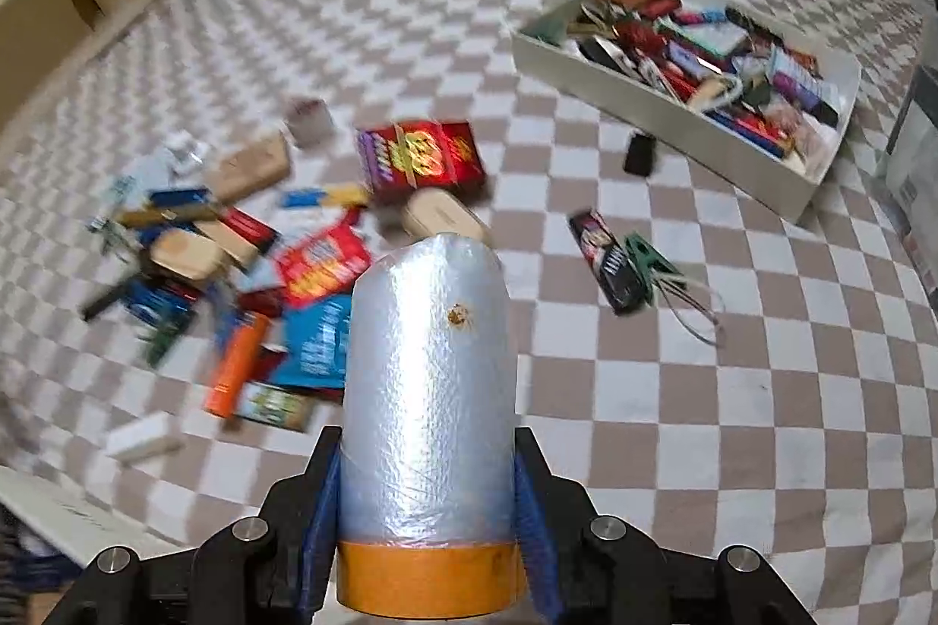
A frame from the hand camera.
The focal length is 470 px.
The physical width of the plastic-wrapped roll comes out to 3.8 cm.
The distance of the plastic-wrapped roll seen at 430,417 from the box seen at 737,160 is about 34.3 cm.
